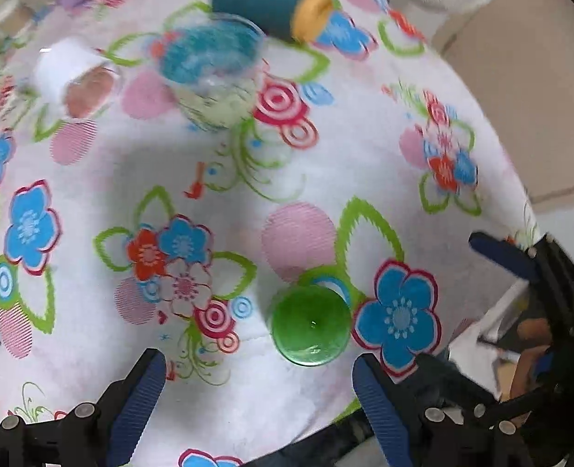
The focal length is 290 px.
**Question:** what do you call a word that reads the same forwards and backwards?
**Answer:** A palindrome

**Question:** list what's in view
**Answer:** A floral-patterned tablecloth, a round green object, a few cup-like items at the top, and dark gripper parts along the bottom and right edges.

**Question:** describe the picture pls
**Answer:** A close-up view from a gripper over a pale flower-print tablecloth, with a round green object near the fingers and some blurry cup-like items behind it.

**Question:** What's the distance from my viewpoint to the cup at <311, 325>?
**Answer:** I'd estimate 6.3 inches.

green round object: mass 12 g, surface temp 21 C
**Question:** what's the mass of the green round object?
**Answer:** 12 g

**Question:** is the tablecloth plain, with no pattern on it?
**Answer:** No, it has a floral print.

